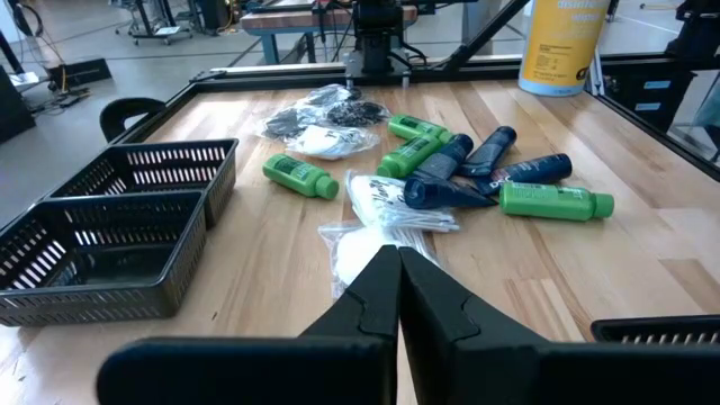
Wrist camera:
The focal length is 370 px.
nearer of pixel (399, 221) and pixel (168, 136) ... pixel (399, 221)
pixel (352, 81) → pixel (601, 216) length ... 51.8 cm
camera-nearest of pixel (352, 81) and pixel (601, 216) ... pixel (601, 216)
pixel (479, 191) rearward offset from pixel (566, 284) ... 10.4 cm
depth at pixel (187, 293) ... 30.8 cm
